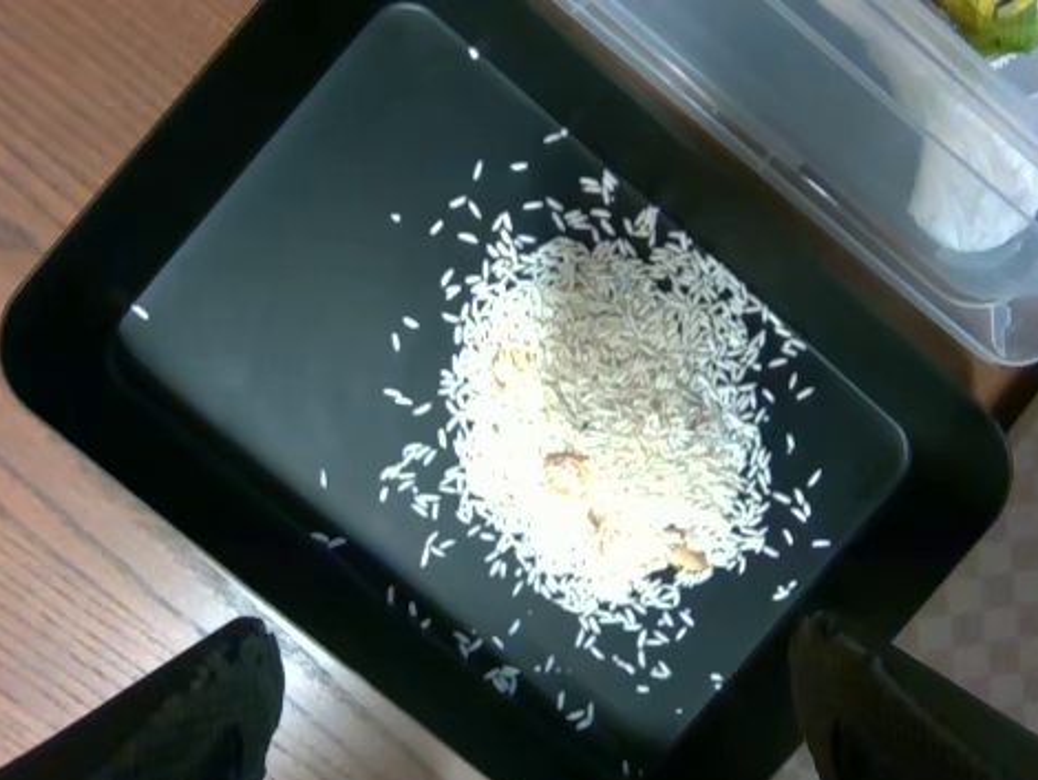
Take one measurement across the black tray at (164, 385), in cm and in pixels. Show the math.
Actual size ~ 26.4 cm
Edge pixels: (169, 116), (789, 625)
Size in pixels = sqrt((789 - 169)**2 + (625 - 116)**2) = 802 px
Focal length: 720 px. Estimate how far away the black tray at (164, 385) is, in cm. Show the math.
Depth = focal length * actual size / size in pixels = 720 * 26.4 / 802 = 23.7 cm
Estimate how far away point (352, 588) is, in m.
0.250
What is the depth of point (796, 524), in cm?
25.8
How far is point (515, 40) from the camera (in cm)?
23.5
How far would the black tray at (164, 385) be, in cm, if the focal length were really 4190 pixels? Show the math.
Depth = focal length * actual size / size in pixels = 4190 * 26.4 / 802 = 137.9 cm
